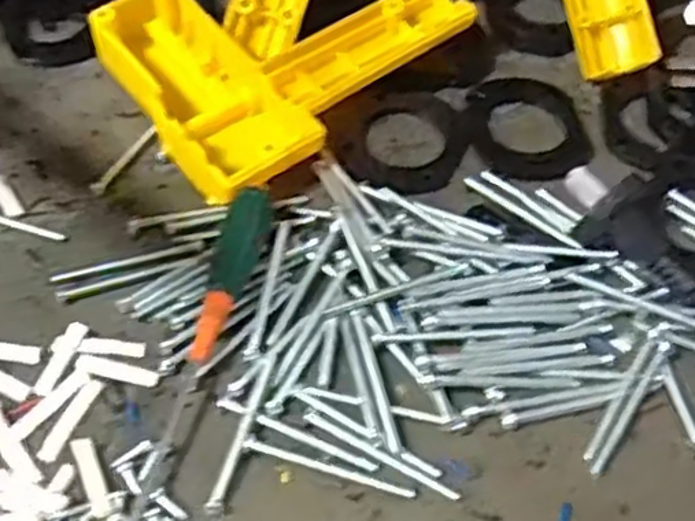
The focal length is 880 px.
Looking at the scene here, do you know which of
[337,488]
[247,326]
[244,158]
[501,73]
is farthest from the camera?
[501,73]

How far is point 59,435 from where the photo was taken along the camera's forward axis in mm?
288

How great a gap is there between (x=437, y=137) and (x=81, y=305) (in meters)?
0.164

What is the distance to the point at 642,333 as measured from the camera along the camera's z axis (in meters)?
0.321

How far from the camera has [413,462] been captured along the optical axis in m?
0.289

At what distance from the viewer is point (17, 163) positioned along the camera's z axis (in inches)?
14.33

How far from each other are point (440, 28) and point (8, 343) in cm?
22.4

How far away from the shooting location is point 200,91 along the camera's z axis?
38.3 centimetres

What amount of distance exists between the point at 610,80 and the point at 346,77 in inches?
4.88

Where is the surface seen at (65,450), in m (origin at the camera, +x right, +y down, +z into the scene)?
(-0.093, 0.062, 0.286)

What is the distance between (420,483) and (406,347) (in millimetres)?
51

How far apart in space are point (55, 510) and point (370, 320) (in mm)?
125

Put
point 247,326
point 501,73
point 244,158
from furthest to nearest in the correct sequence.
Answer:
point 501,73, point 244,158, point 247,326

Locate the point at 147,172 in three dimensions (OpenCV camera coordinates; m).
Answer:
(-0.083, -0.037, 0.364)

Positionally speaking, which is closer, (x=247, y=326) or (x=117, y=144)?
(x=247, y=326)

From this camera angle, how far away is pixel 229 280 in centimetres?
31.4

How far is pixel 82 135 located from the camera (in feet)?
1.238

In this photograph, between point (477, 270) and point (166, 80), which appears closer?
point (477, 270)

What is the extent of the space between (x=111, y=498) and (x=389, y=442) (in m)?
0.091

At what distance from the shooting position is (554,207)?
35.6cm

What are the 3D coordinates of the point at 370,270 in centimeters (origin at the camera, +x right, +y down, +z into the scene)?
(0.9, 0.4, 33.3)

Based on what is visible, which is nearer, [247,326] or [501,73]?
[247,326]

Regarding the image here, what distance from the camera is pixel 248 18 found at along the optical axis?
39.8 centimetres
